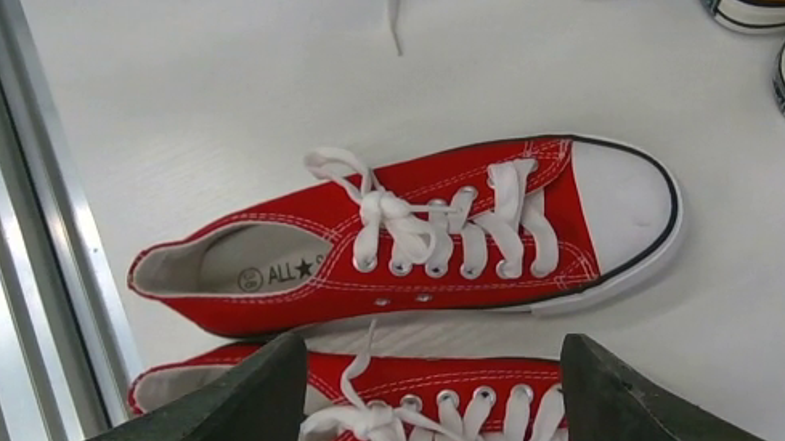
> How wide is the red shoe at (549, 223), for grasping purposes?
around 2.8 inches
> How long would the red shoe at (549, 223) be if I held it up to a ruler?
around 9.4 inches
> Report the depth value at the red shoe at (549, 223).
around 11.0 inches
